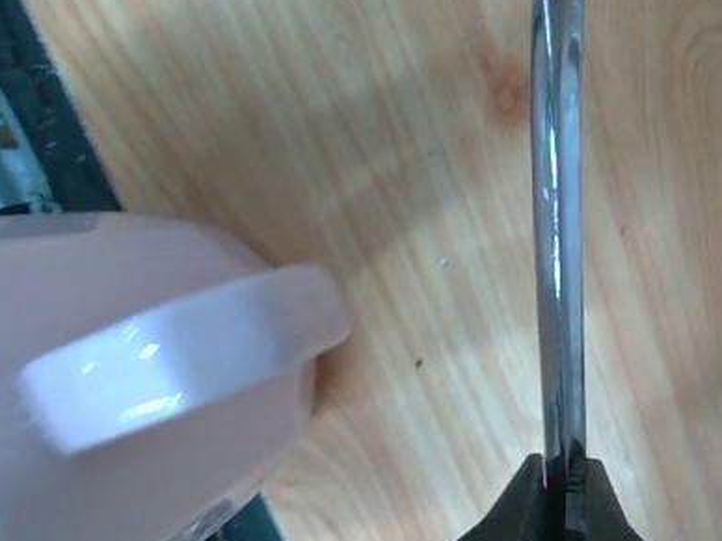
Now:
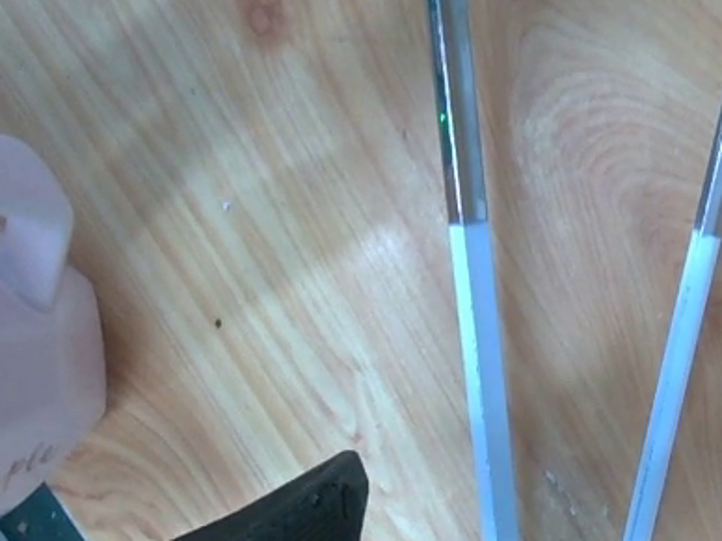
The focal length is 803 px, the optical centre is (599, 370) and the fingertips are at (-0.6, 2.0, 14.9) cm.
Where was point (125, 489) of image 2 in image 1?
[313, 481]
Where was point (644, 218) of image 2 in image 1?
out of view
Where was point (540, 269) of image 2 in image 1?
out of view
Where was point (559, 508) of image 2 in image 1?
out of view
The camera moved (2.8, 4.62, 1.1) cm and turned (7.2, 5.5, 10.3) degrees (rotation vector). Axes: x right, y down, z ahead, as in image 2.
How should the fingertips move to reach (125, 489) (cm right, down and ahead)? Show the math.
Match in image 1: (313, 481)
Lens distortion: small
Without the rotation = (313, 481) rotated by (-7.2, -5.5, -10.3) degrees = (249, 653)
Parallax in y = 653 - 489 = 164 px
Pixels from centre = 653 - 370 = 283 px
Depth = (focal length * move down - pixels from centre * move ahead) / parallax = (803 * 4.62 - 283 * 1.1) / 164 = (3709.86 - 311.3) / 164 = 3398.56 / 164 = 20.7 cm
Right of the camera = (x - centre x) * depth / focal length = (125 - 599) * 20.7 / 803 = -12.2 cm
Down from the camera = (y - centre y) * depth / focal length = (489 - 370) * 20.7 / 803 = 3.1 cm
Offset = (right, down, depth) - fingertips = (-12.2, 3.1, 20.7) - (-0.6, 2.0, 14.9) = (-11.6, 1.1, 5.8) cm
Between the fingers? no
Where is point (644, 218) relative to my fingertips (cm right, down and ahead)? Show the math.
Match in image 1: out of view, so can't triangulate
Depth by eye: about 18.2 cm
Right of the camera = (x - centre x) * depth / focal length = (644 - 599) * 18.2 / 803 = 1.0 cm
Down from the camera = (y - centre y) * depth / focal length = (218 - 370) * 18.2 / 803 = -3.4 cm
Offset = (right, down, depth) - fingertips = (1.0, -3.4, 18.2) - (-0.6, 2.0, 14.9) = (1.6, -5.4, 3.3) cm
Between the fingers? no
